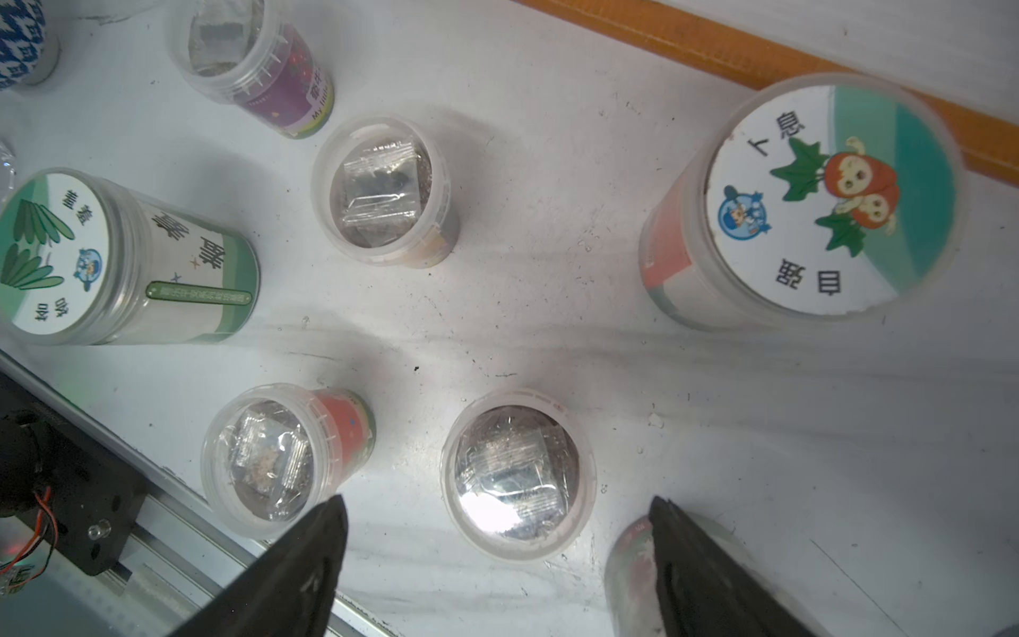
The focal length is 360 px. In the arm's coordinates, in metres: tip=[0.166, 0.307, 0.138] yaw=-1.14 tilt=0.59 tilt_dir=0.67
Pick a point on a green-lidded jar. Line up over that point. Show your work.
Green-lidded jar: at (118, 270)
Going straight down, the gripper lands at: (519, 458)
Gap right in the image ≈ -0.193 m
Gap up in the image ≈ 0.079 m
Image right, in the arm's axes = (cos(yaw), sin(yaw)) = (cos(-1.14), sin(-1.14)) = (0.418, -0.909)
Image up, in the arm's axes = (-sin(yaw), cos(yaw)) = (0.909, 0.418)
Move = gap right × image right + gap up × image up = -0.193 × (0.418, -0.909) + 0.079 × (0.909, 0.418) = (-0.009, 0.208) m
Goal = tip + move = (0.166, 0.307) + (-0.009, 0.208) = (0.157, 0.515) m
Length of the move = √((-0.009)² + 0.208²) = 0.208 m
Lined up before moving (within 0.02 m)? 0.208 ≥ 0.02, so no
